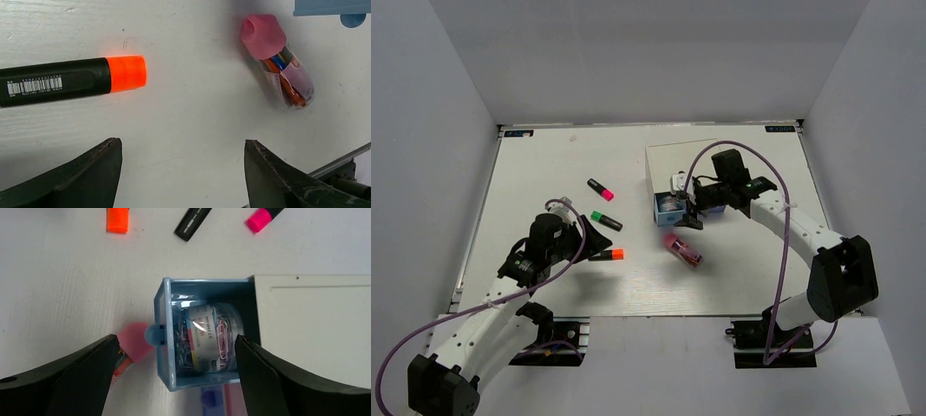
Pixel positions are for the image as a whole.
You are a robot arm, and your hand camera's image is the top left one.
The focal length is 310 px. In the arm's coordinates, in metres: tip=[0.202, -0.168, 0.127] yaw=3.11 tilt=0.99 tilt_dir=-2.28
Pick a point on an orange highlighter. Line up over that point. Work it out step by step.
Orange highlighter: pixel (69, 78)
Spot straight below the gripper: (81, 113)
Gap right in the picture ≈ -0.012 m
Gap up in the picture ≈ 0.029 m
Picture right, in the arm's axes = (cos(yaw), sin(yaw)) = (cos(3.11), sin(3.11)) = (-1.000, 0.032)
Picture up, in the arm's axes = (-sin(yaw), cos(yaw)) = (-0.032, -1.000)
Move = gap right × picture right + gap up × picture up = -0.012 × (-1.000, 0.032) + 0.029 × (-0.032, -1.000) = (0.011, -0.029) m
Goal = tip + move = (0.202, -0.168) + (0.011, -0.029) = (0.213, -0.197) m
Distance to move = √(0.011² + (-0.029)²) = 0.031 m
Lined up before the move (within 0.02 m)? 0.031 ≥ 0.02, so no
